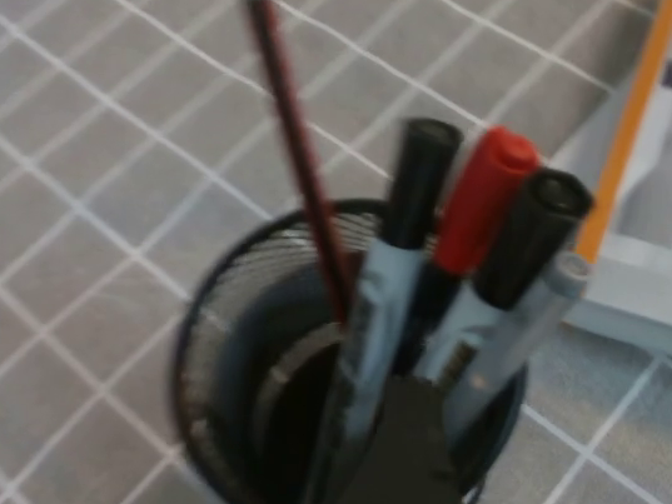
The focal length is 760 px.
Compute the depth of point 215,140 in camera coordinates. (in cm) 35.3
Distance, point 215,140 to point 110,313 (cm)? 9.4
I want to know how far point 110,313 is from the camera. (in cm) 31.4
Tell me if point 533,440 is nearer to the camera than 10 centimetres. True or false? False
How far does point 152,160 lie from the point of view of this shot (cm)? 35.1
